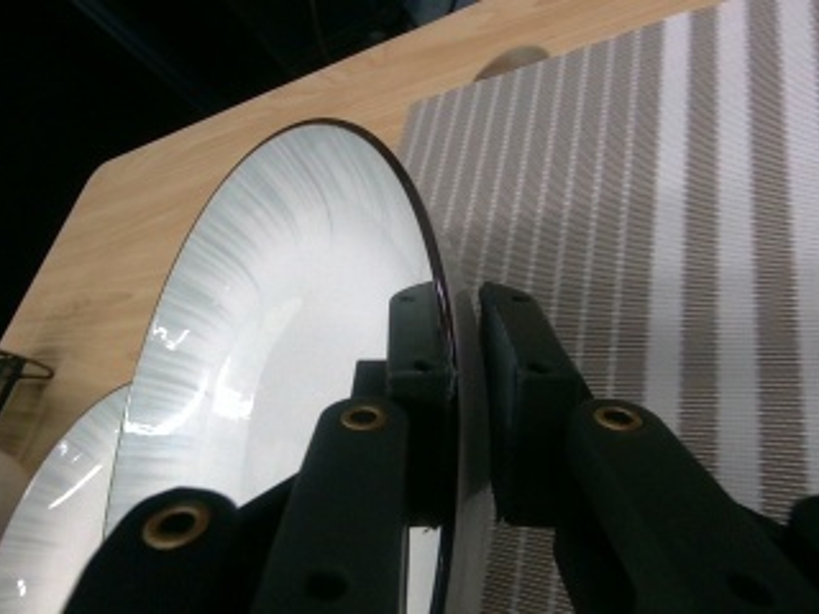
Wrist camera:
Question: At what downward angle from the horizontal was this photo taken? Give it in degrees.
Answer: Approximately 46°.

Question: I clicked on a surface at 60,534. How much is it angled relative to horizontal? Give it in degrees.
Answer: Approximately 34°.

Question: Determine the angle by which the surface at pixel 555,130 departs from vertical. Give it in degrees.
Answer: Approximately 89°.

